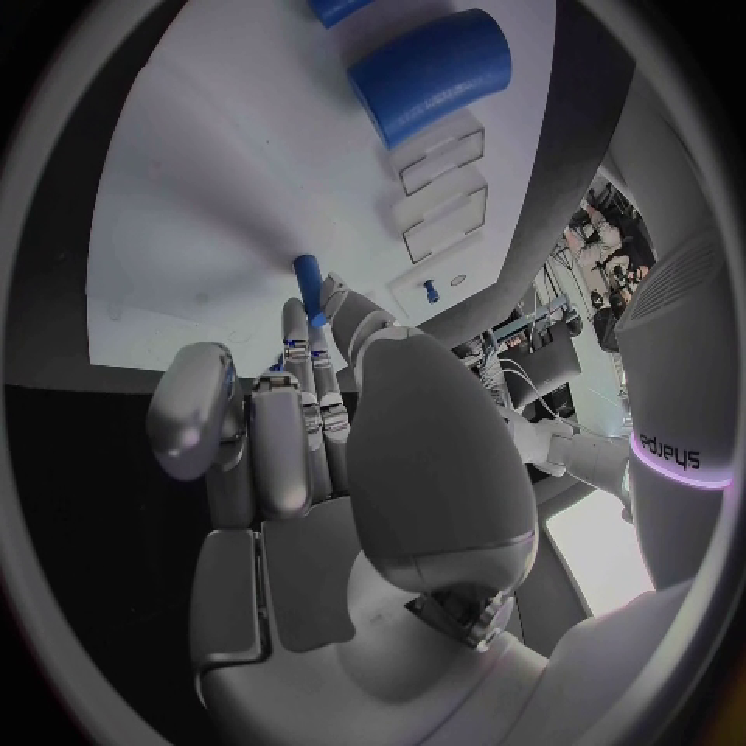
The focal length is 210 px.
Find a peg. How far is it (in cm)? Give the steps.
Position in the image: (310, 283)
Edge pixels: (303, 255), (321, 326)
Size in the image = √((321 − 303)² + (326 − 255)²) = 73 px
Real size ≈ 4.3 cm
Distance from the camera = focal length × real size / size in the image = 210 × 4.3 / 73 = 12.4 cm
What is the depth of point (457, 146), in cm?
8.6
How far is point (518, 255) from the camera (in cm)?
25.7
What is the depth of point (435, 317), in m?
0.374
